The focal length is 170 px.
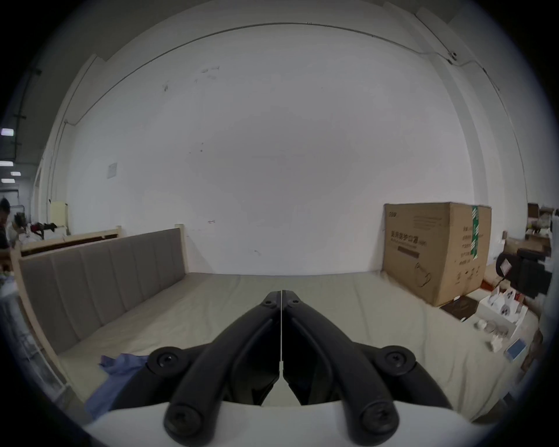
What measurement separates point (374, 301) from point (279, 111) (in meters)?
1.36

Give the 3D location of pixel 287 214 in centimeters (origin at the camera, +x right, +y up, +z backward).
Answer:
(5.0, 6.7, -111.1)

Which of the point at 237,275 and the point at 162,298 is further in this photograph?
the point at 237,275

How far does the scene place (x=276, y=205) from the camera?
1110 mm

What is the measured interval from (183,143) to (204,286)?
3.657ft

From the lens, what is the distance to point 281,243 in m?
1.13

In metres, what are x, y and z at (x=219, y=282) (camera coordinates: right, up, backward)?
(-0.390, -0.382, -0.994)

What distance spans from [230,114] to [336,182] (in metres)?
0.96

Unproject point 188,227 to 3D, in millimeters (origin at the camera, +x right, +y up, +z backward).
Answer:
(-708, -25, -1159)

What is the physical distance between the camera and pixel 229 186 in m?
1.12

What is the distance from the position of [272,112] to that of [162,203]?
114.9 cm

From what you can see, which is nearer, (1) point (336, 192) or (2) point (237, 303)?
(2) point (237, 303)

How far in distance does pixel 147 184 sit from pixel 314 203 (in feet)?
4.72

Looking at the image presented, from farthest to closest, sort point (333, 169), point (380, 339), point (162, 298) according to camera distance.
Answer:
1. point (333, 169)
2. point (162, 298)
3. point (380, 339)

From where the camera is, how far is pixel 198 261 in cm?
117.4

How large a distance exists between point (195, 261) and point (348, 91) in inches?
73.37

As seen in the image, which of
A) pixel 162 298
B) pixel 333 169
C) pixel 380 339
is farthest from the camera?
pixel 333 169

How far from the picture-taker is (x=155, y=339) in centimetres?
39.7

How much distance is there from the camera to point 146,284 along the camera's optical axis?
0.69 m

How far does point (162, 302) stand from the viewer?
0.68m

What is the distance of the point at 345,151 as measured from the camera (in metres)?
1.05

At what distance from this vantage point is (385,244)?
3.492 ft

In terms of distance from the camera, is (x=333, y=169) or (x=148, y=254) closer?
(x=148, y=254)
